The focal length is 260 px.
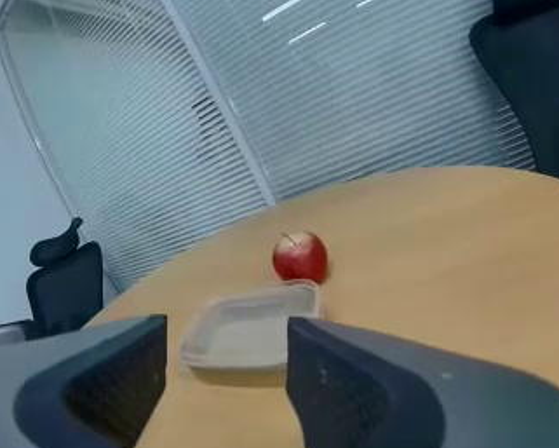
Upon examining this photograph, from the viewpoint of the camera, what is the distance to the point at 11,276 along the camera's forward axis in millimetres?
961

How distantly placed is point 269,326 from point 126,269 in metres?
1.293

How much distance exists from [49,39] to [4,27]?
60.8 centimetres

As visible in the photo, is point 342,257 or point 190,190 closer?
point 342,257

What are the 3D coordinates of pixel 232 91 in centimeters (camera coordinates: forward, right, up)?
(78.0, -14.3, 43.1)

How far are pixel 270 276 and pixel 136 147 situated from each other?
0.827 metres

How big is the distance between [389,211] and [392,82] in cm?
42.2

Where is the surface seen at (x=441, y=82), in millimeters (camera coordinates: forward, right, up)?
(663, 486, 382)

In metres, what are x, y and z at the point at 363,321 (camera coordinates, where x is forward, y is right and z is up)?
(0.317, 0.101, -0.117)

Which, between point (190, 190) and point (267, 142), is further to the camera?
point (190, 190)

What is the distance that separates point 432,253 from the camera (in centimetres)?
36.5

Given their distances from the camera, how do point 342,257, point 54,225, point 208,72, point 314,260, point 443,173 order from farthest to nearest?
point 54,225 → point 208,72 → point 443,173 → point 342,257 → point 314,260

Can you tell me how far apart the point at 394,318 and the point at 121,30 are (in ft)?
3.939

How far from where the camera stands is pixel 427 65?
0.649 meters

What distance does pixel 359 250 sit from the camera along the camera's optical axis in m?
0.457

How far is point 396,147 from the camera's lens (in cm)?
77.1

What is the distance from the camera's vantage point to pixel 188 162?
0.924 meters

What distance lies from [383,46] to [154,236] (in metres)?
1.160

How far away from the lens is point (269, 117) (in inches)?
31.55

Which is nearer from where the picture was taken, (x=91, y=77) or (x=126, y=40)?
(x=126, y=40)

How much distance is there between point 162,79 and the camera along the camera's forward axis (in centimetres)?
79.3

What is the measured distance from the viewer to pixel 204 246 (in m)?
0.821

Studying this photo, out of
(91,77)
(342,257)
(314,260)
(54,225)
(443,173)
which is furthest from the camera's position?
(54,225)
